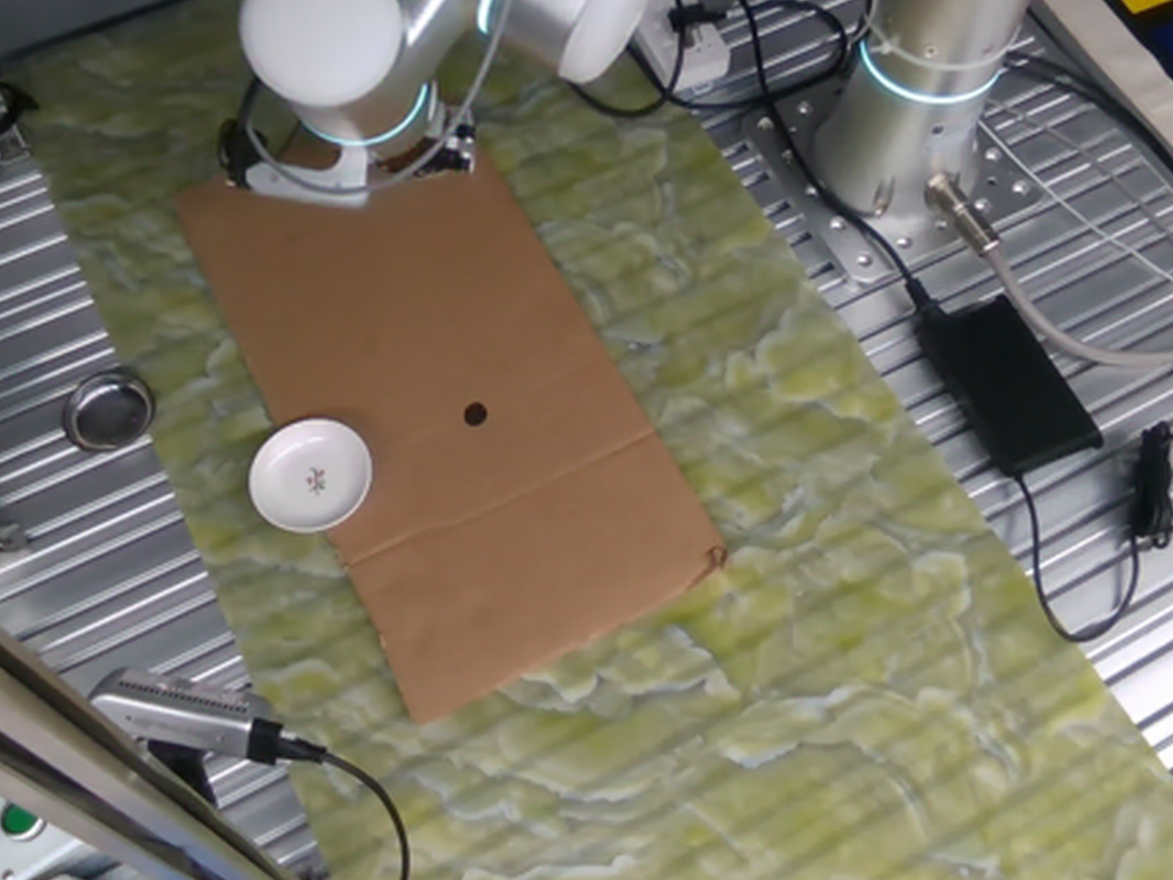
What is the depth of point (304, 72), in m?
0.74
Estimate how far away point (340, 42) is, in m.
0.73
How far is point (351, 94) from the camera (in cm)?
74.6
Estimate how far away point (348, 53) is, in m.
0.74
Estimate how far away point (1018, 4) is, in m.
1.01
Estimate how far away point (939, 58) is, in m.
1.05
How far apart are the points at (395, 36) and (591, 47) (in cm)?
13.0
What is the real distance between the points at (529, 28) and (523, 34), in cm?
0.7
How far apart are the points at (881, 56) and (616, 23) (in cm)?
37.9
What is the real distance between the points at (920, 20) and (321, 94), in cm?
52.5
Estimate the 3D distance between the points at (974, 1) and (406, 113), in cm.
46.3
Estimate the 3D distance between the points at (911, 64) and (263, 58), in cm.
57.1
